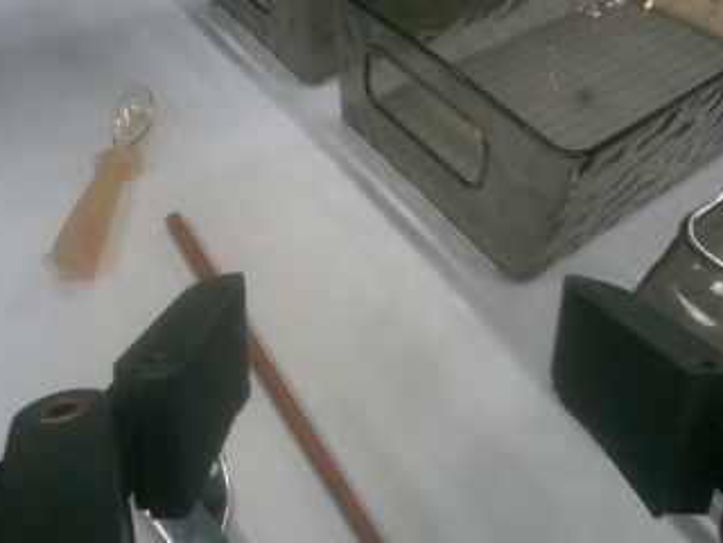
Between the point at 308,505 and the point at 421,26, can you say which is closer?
the point at 308,505

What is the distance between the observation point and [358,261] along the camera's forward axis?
23.0 centimetres

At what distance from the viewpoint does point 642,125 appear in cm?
16.8

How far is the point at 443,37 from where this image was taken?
0.297 metres

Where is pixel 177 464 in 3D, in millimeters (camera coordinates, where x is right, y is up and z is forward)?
(-26, -27, 68)

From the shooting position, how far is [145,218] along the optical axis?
249mm

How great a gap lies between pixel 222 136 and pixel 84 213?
0.287ft

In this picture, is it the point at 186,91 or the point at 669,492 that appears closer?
the point at 669,492

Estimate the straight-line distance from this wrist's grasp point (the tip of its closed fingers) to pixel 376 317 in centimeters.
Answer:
10.2

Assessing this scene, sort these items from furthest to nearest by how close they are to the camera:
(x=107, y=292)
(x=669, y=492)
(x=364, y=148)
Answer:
(x=364, y=148) → (x=107, y=292) → (x=669, y=492)

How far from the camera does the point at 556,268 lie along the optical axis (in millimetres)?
226

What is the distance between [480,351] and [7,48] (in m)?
0.379

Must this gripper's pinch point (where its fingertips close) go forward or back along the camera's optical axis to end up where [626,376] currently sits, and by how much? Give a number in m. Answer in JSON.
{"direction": "back", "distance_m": 0.033}

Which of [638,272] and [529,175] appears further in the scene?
[638,272]

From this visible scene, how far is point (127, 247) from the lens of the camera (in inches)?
9.35

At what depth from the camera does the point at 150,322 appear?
213 mm

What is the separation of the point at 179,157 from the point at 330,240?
10.7 centimetres

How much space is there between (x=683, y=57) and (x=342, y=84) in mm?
226

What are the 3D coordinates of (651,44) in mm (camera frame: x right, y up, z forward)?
(192, 150, 325)

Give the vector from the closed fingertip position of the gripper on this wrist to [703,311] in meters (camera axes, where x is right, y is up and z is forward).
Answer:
(0.091, -0.005, 0.029)

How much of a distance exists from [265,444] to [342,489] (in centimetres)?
3.3

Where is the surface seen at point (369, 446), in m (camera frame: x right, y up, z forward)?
(0.003, -0.065, 0.182)

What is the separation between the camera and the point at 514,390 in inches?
7.60

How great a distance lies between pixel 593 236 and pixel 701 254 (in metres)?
0.099

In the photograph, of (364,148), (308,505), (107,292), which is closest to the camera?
(308,505)

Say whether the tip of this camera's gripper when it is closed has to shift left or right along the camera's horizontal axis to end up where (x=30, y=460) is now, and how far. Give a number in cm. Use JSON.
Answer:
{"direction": "left", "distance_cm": 4.5}

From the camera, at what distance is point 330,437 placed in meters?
0.184
